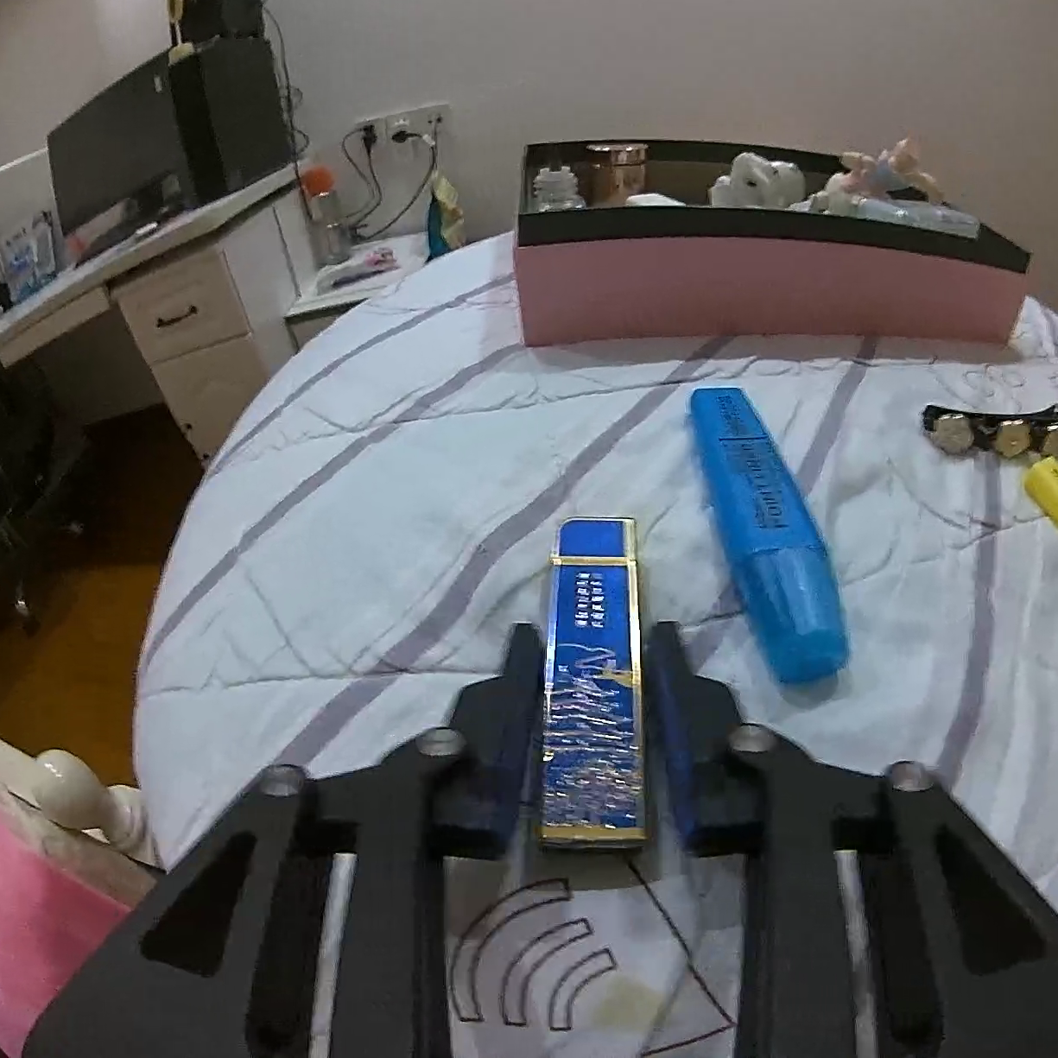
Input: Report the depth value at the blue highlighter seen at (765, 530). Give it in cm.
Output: It's 12.5 centimeters away.
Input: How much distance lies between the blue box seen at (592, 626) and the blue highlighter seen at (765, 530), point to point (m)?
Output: They're about 0.049 meters apart.
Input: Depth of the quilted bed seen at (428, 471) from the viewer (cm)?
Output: Close to 16.1 centimeters.
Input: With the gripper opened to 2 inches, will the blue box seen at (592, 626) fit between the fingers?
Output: yes
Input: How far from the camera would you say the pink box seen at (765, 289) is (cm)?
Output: About 20.7 centimeters from the camera.
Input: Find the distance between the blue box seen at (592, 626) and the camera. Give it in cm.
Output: I'd say 11.1 centimeters.
